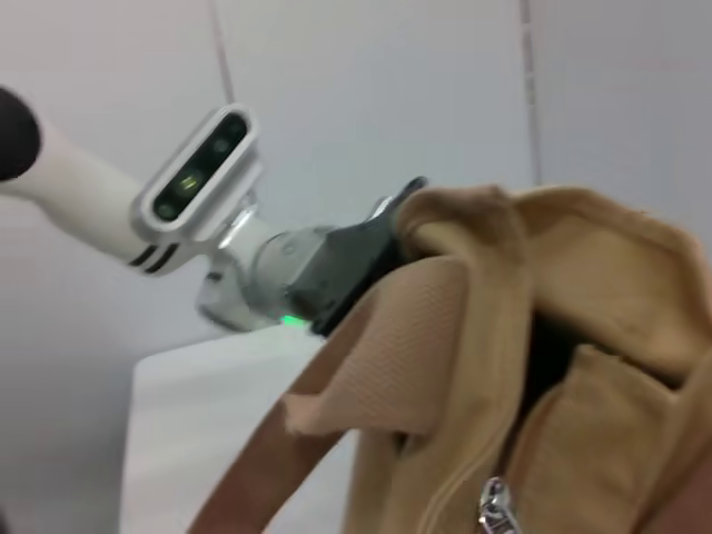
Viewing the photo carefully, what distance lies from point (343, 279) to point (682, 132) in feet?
1.895

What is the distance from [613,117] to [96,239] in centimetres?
61.4

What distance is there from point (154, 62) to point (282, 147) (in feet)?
0.574

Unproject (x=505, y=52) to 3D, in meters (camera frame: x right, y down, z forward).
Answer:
(0.188, -0.286, 0.897)

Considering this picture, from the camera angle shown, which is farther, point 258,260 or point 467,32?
point 467,32

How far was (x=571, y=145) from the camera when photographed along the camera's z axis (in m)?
0.891

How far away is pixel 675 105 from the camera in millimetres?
711

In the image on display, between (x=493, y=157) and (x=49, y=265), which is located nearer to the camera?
(x=49, y=265)

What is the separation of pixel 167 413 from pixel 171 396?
0.111 ft

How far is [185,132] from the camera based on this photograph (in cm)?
81.0

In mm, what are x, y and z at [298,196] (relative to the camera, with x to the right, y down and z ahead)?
(-84, -94, 870)

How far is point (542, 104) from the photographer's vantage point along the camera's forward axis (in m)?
0.921

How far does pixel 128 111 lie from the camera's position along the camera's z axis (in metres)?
0.787

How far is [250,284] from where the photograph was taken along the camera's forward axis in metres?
0.364

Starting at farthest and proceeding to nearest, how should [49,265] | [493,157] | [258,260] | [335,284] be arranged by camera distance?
[493,157] > [49,265] > [258,260] > [335,284]

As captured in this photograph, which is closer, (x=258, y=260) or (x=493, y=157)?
(x=258, y=260)

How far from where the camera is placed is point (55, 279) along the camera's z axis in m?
0.769

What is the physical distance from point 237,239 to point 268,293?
4.1 cm

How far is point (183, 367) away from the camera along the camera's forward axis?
791 millimetres

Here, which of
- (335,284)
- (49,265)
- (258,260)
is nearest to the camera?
(335,284)

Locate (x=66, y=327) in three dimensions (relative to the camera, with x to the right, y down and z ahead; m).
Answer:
(-0.345, 0.068, 0.788)

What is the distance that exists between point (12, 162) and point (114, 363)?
0.471 meters

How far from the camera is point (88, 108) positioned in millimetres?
774
